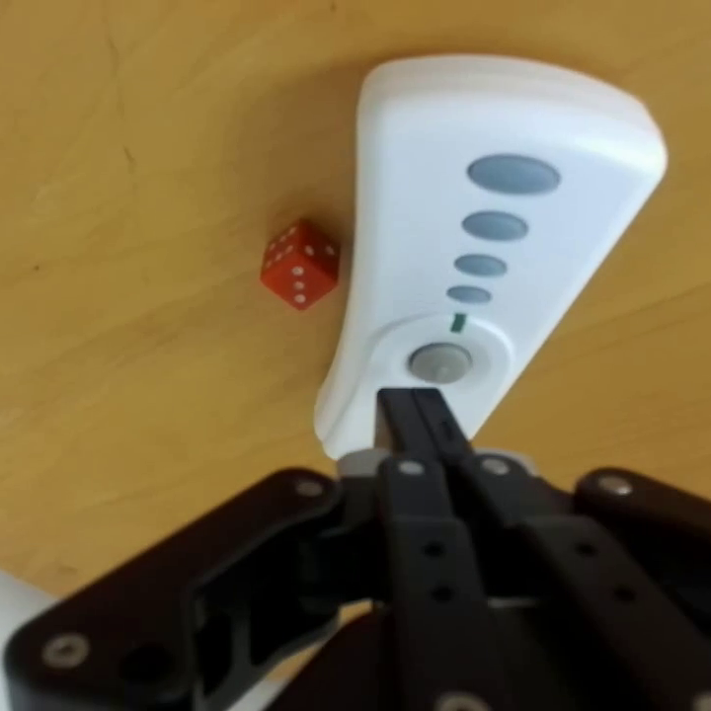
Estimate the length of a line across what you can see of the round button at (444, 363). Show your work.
Physical size ~ 1.5 cm
Edge pixels: (408, 363), (472, 363)
Size in the image = 472 - 408 = 64 px
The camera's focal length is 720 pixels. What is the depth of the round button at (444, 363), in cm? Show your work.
Depth = focal length * physical size / size in the image = 720 * 1.5 / 64 = 16.9 cm
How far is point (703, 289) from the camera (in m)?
0.195
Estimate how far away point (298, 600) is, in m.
0.123
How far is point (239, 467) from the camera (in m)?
0.289
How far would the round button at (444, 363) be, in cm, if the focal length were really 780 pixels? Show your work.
Depth = focal length * physical size / size in the image = 780 * 1.5 / 64 = 18.3 cm
